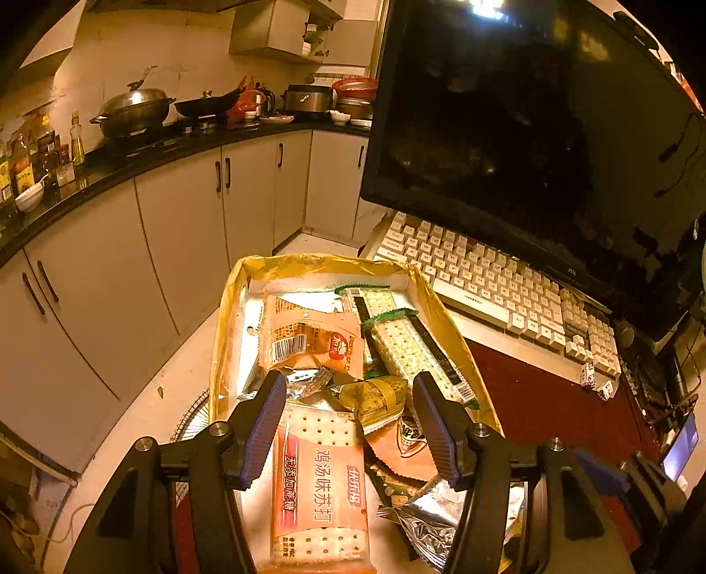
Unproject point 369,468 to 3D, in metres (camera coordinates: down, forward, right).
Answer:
(0.112, 0.161, 0.014)

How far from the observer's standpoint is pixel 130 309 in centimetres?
68.4

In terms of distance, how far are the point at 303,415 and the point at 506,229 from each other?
36.1 centimetres

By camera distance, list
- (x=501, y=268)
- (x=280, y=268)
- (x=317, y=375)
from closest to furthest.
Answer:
(x=317, y=375) < (x=280, y=268) < (x=501, y=268)

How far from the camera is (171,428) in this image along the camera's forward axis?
771 mm

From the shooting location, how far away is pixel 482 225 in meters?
0.35

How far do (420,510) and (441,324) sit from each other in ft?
0.57

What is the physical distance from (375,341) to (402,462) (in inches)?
3.68

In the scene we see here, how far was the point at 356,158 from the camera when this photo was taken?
4.560ft

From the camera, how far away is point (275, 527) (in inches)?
4.17

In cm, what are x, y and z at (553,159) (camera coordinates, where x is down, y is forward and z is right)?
(-19.0, 24.1, 26.9)

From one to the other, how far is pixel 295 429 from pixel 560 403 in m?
0.29

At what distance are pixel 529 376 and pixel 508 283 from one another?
0.431 feet

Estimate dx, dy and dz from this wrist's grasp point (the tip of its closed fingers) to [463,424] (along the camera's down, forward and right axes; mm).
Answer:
(5, -52, 38)

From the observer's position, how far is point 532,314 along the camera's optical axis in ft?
0.96

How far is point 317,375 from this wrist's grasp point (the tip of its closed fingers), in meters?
0.07

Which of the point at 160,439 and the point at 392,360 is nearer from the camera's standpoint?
the point at 392,360

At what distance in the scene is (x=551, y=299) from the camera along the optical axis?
0.31m

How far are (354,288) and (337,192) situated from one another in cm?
144.3

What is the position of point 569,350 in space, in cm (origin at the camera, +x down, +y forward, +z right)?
(6.2, 26.8, 29.4)

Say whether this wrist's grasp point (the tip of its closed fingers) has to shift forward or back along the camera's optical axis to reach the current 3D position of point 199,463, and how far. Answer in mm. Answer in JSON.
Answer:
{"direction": "back", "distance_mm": 73}

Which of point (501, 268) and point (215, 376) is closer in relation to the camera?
point (215, 376)

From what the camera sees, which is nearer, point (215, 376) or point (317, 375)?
point (215, 376)

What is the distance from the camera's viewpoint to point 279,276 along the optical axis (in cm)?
25.8

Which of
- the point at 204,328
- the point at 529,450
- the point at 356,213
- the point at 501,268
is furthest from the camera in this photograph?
the point at 356,213

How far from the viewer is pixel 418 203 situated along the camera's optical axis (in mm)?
366

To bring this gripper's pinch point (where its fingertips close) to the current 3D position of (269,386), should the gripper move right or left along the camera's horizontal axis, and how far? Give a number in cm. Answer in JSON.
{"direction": "left", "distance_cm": 3.1}
